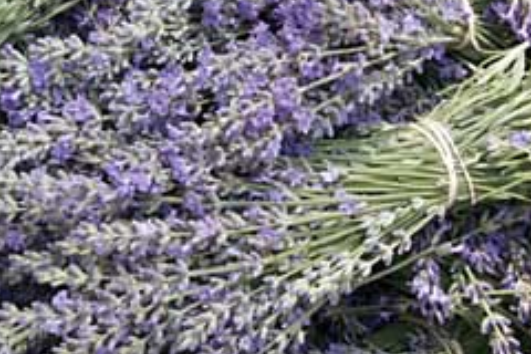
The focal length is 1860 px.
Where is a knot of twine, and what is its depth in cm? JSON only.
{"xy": [448, 158], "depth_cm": 83.2}
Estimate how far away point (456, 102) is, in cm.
85.9
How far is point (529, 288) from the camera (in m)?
0.845
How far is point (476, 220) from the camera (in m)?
0.860
